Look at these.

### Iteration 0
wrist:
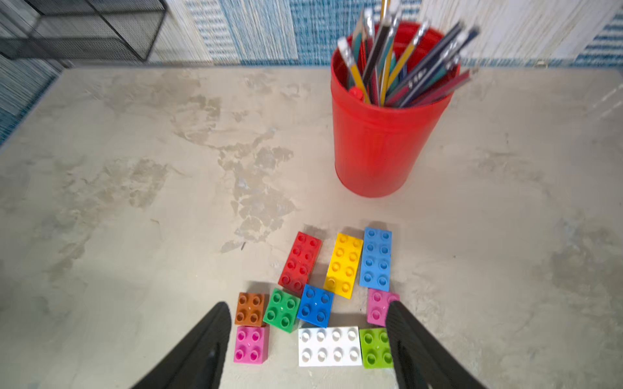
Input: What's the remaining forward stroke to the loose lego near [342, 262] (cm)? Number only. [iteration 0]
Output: 14

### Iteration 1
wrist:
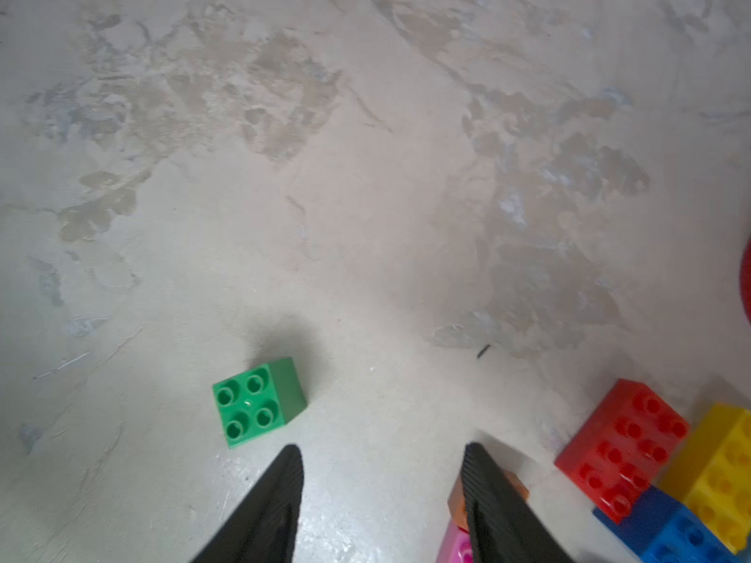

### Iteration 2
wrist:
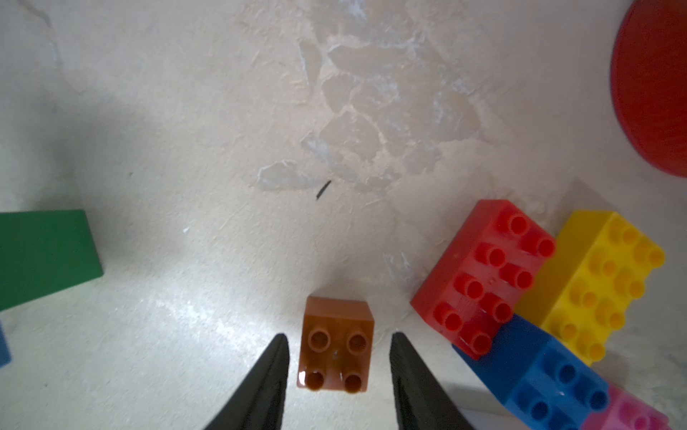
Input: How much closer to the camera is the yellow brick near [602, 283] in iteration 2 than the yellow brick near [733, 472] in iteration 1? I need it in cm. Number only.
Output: 6

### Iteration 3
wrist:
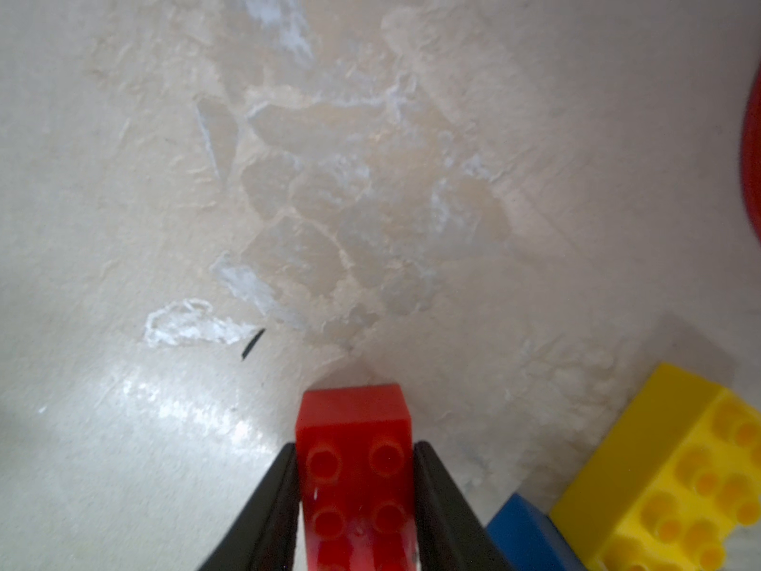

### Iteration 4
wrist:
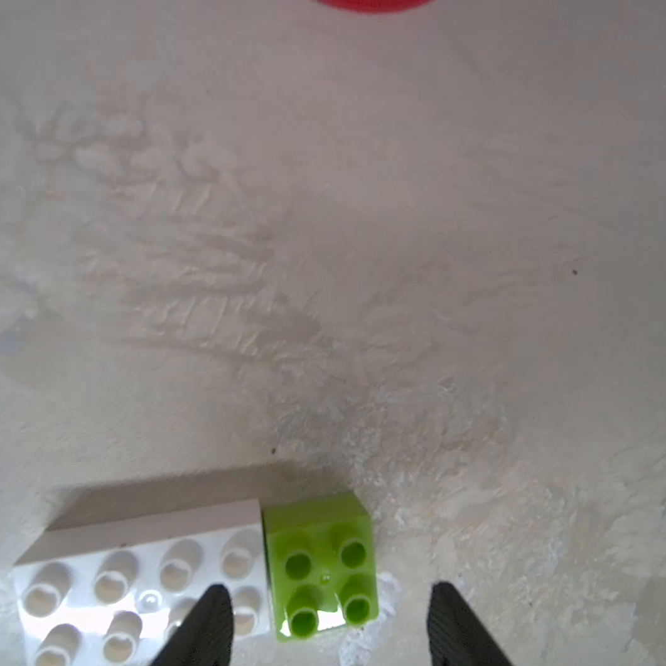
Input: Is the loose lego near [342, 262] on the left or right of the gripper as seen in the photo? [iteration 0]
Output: right
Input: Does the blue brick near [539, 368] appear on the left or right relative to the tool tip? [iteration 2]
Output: right
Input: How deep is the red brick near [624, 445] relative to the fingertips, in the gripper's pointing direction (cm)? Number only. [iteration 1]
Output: 6
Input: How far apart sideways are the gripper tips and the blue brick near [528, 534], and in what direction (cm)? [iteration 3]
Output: 5 to the right
